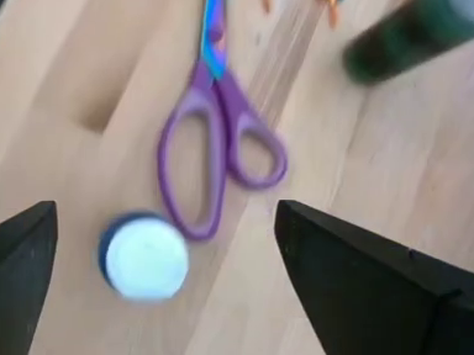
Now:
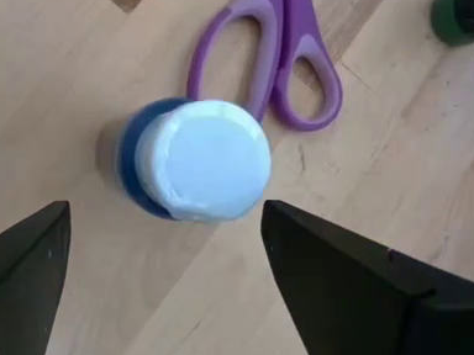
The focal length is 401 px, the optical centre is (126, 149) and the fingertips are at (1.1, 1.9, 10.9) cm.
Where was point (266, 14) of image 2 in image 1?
[205, 107]
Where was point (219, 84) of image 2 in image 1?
[184, 171]
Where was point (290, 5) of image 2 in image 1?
[223, 95]
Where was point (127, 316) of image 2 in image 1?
out of view
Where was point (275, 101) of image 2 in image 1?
[234, 172]
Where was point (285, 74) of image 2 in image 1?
[234, 150]
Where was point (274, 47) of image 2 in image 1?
[219, 132]
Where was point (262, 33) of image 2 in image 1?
[207, 123]
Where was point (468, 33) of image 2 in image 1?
[382, 73]
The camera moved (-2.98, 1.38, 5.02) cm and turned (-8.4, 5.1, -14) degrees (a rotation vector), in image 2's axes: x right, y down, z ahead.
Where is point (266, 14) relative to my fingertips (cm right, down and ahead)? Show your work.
Match in image 1: (205, 107)
Lens distortion: small
Corrected for the turn = (205, 107) rotated by (8.4, -5.1, 14) degrees = (185, 64)
Parallax in x = 185 - 266 = -81 px
Pixels from centre = 185 - 126 = 59 px
Depth = (focal length · move right - pixels from centre · move ahead) / parallax = (401 · (-2.98) - 59 · 5.02) / (-81) = (-1194.98 - 296.18) / (-81) = -1491.16 / (-81) = 18.4 cm
Right of the camera = (x - centre x) · depth / focal length = (266 - 126) · 18.4 / 401 = 6.4 cm
Down from the camera = (y - centre y) · depth / focal length = (14 - 149) · 18.4 / 401 = -6.2 cm
Offset = (right, down, depth) - fingertips = (6.4, -6.2, 18.4) - (1.1, 1.9, 10.9) = (5.3, -8.1, 7.5) cm
Between the fingers? no
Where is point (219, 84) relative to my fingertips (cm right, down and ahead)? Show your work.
Match in image 1: (184, 171)
Lens distortion: small
Corrected for the turn = (184, 171) rotated by (8.4, -5.1, 14) degrees = (148, 122)
Parallax in x = 148 - 219 = -71 px
Pixels from centre = 148 - 126 = 22 px
Depth = (focal length · move right - pixels from centre · move ahead) / parallax = (401 · (-2.98) - 22 · 5.02) / (-71) = (-1194.98 - 110.44) / (-71) = -1305.42 / (-71) = 18.4 cm
Right of the camera = (x - centre x) · depth / focal length = (219 - 126) · 18.4 / 401 = 4.3 cm
Down from the camera = (y - centre y) · depth / focal length = (84 - 149) · 18.4 / 401 = -3.0 cm
Offset = (right, down, depth) - fingertips = (4.3, -3.0, 18.4) - (1.1, 1.9, 10.9) = (3.2, -4.9, 7.5) cm
Between the fingers? no
